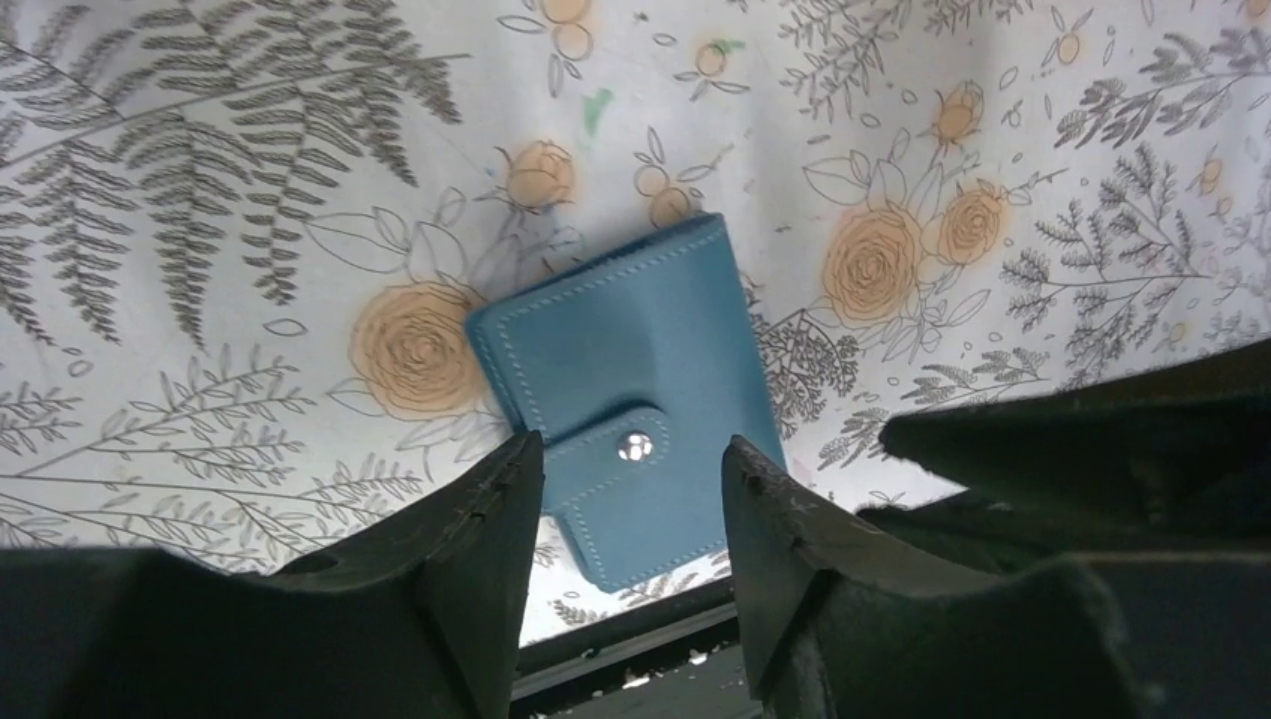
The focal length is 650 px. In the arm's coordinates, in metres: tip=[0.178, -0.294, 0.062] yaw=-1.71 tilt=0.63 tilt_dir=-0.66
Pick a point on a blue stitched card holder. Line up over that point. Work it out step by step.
Blue stitched card holder: pixel (615, 351)
Where the gripper would land: (587, 393)
Error right in the image ≈ 0.008 m
Error up in the image ≈ 0.012 m
Image right, in the arm's axes = (cos(yaw), sin(yaw)) = (cos(-1.71), sin(-1.71)) = (-0.139, -0.990)
Image up, in the arm's axes = (-sin(yaw), cos(yaw)) = (0.990, -0.139)
Move = error right × image right + error up × image up = 0.008 × (-0.139, -0.990) + 0.012 × (0.990, -0.139) = (0.011, -0.010) m
Target = tip + move = (0.178, -0.294) + (0.011, -0.010) = (0.189, -0.304) m
Length of the move = √(0.011² + (-0.010)²) = 0.015 m
Already lined up (within 0.02 m)? 0.015 < 0.02, so yes
